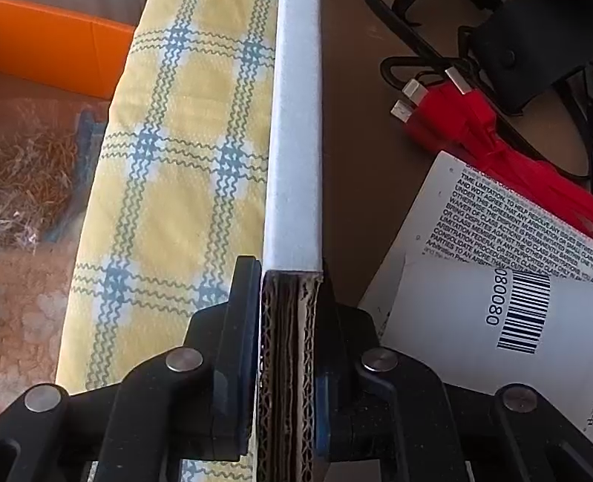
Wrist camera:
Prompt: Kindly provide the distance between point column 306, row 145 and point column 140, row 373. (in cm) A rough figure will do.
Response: Just about 5 centimeters.

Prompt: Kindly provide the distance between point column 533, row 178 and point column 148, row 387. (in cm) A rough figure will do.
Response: Just about 12 centimeters.

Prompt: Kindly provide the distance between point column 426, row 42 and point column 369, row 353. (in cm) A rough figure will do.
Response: Just about 13 centimeters.

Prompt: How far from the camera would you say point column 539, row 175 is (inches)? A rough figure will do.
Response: About 5 inches from the camera.

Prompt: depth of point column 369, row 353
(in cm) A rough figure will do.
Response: 8 centimeters or so.

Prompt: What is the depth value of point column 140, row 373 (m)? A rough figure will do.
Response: Estimated at 0.07 meters.

